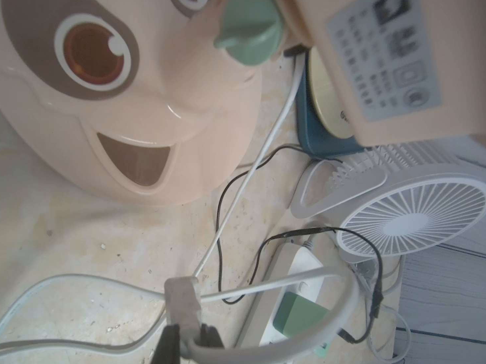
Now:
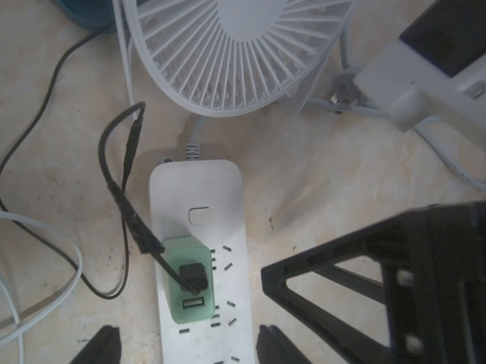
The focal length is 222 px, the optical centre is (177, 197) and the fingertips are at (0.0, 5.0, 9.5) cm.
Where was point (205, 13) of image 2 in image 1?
[386, 219]
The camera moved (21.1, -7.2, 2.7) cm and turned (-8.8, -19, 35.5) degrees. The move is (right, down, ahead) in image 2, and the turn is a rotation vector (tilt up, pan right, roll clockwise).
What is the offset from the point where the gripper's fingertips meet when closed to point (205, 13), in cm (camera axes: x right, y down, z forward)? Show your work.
In image 1: (386, 219)
Lens distortion: small
With the camera's turn undone = (386, 219) rotated by (8.8, 19, -35.5) degrees = (553, -47)
Disparity in x = 553 - 205 = 348 px
Pixels from centre = 553 - 177 = 376 px
Depth = (focal length * move right - pixels from centre * move ahead) / disparity = (222 * 21.1 - 376 * 2.7) / 348 = (4684.2 - 1015.2) / 348 = 3669 / 348 = 10.5 cm
Right of the camera ≈ 1.3 cm
Down from the camera ≈ -8.2 cm
From the fingertips = (right, down, depth) - fingertips = (1.3, -8.2, 10.5) - (0.0, 5.0, 9.5) = (1.3, -13.2, 1.0) cm
Between the fingers? no
